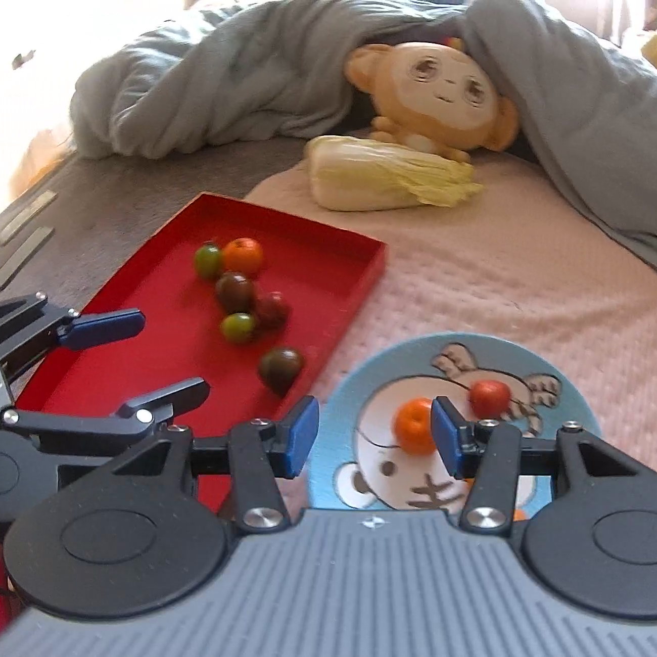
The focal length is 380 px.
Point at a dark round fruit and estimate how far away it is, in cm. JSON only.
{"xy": [279, 368], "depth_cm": 26.4}
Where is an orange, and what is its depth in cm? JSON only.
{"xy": [414, 418], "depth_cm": 23.8}
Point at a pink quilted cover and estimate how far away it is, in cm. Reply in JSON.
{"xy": [512, 263], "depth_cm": 35.9}
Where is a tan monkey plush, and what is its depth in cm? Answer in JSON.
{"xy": [436, 103], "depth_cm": 40.2}
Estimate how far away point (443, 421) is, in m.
0.12
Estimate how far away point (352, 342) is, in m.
0.31
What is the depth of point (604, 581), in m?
0.04
